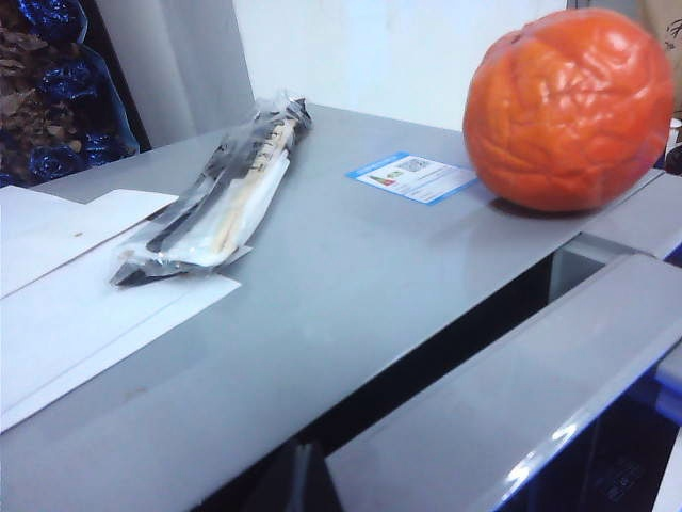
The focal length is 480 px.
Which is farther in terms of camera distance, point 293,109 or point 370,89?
point 370,89

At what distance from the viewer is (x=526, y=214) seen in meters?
0.205

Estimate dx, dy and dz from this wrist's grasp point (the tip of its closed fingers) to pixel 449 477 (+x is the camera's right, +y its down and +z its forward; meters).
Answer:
(0.031, 0.010, 0.012)

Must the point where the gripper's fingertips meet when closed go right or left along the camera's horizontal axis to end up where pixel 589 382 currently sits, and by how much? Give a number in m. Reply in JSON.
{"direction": "right", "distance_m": 0.072}

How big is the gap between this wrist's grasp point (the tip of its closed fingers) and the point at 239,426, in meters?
0.037

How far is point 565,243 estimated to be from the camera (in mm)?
187

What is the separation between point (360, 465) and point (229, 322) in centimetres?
7.2

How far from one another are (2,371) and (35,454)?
0.041 m

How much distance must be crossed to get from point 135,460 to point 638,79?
0.613 ft

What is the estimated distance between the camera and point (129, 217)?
0.790 feet

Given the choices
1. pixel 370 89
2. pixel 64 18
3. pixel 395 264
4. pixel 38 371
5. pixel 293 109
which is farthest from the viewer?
pixel 370 89

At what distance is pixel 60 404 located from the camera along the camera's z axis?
0.454 ft

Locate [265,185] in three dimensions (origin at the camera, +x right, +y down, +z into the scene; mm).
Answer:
(-41, -35, 237)

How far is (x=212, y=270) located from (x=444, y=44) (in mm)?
581

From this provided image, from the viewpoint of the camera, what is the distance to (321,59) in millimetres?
545

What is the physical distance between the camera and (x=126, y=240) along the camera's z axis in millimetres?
218

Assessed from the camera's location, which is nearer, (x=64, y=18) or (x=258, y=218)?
(x=258, y=218)

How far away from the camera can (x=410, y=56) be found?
627 mm

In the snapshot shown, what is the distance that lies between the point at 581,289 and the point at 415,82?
0.547 meters

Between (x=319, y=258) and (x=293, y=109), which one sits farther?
(x=293, y=109)

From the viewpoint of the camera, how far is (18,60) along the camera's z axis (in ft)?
1.426

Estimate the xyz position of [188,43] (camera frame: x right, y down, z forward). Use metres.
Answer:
(-0.194, -0.256, 0.583)

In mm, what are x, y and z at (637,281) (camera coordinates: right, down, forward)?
(95, 8, 160)

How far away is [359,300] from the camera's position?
16.6 centimetres

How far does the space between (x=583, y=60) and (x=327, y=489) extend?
0.152 m

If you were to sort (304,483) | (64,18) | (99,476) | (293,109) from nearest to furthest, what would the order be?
1. (304,483)
2. (99,476)
3. (293,109)
4. (64,18)
